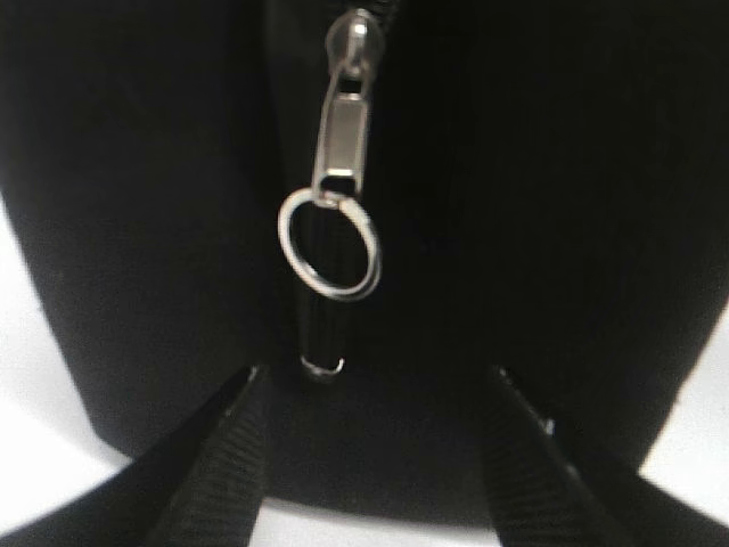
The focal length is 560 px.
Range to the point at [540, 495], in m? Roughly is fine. Around 0.08 m.
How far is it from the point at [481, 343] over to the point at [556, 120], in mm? Around 61 mm.
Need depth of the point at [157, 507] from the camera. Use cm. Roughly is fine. Around 7 cm.
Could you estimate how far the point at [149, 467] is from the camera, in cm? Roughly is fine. Around 8 cm.
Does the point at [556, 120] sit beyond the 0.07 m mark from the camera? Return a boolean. True
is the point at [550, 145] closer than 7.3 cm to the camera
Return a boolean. False
